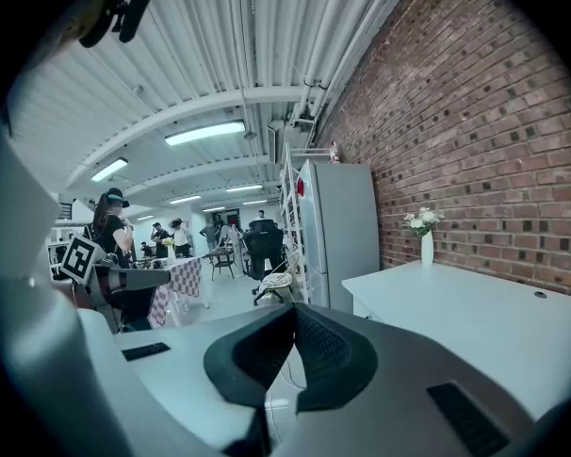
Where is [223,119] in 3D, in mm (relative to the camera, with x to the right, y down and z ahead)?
(-1019, -1776, 1905)

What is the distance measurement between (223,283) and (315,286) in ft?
7.996

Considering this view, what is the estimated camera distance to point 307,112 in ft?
5.506

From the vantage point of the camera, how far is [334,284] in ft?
3.299

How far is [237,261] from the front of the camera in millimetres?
3244

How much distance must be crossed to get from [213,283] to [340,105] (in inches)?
152.84

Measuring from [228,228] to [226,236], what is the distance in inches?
7.94

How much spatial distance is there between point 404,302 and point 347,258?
2.094 ft

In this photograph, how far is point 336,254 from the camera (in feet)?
3.294

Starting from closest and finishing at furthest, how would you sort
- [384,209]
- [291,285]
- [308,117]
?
1. [384,209]
2. [308,117]
3. [291,285]

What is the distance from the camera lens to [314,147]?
2475 millimetres

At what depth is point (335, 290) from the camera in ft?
3.305

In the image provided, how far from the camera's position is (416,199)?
0.697 metres

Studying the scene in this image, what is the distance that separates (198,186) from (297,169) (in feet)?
12.918

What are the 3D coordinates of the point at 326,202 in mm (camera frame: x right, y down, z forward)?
(296, -193, 993)

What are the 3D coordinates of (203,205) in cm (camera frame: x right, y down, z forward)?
(-266.0, -74.7, 429.4)

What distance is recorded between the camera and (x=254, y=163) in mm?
3345

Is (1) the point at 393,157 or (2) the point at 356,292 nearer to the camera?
(2) the point at 356,292

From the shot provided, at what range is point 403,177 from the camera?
77.4cm

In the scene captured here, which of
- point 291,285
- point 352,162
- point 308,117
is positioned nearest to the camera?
point 352,162

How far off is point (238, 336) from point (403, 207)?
1.167m

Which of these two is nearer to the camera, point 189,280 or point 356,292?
point 356,292

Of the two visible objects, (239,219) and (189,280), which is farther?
(239,219)
